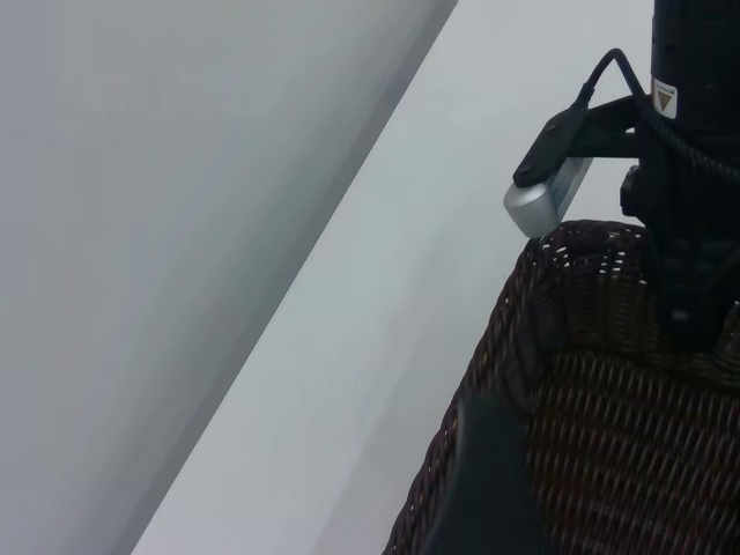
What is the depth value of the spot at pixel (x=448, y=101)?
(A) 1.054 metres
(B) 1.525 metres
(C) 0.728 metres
(C) 0.728 metres

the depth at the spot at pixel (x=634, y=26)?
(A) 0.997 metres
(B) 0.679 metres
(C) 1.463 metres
(B) 0.679 metres

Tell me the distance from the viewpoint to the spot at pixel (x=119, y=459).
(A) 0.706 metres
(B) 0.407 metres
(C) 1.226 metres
(A) 0.706 metres

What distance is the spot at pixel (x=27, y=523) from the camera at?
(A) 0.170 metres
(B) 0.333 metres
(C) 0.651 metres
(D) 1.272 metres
(C) 0.651 metres

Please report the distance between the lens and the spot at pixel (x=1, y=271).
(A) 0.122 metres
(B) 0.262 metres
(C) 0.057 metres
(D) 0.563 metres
(D) 0.563 metres

